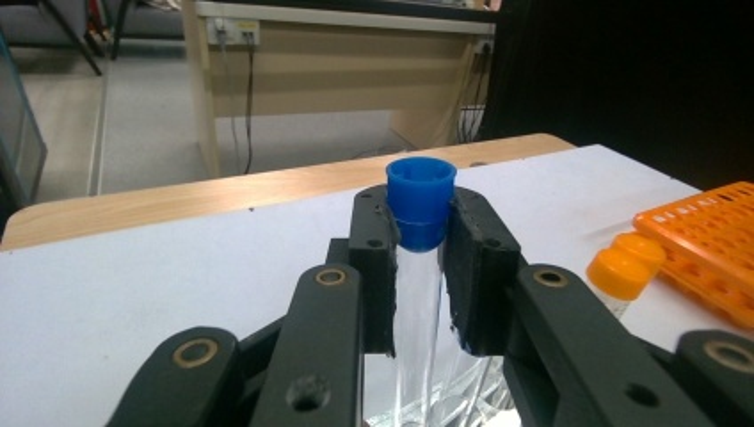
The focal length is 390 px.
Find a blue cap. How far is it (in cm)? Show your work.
Location: (420, 203)
Edges: (421, 157), (421, 251)
Apparent size = 251 - 157 = 94 px
Actual size ≈ 2.5 cm
Distance = focal length × actual size / apparent size = 390 × 2.5 / 94 = 10.4 cm
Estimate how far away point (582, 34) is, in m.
1.303
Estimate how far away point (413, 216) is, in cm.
9.7
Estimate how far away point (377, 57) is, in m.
1.638
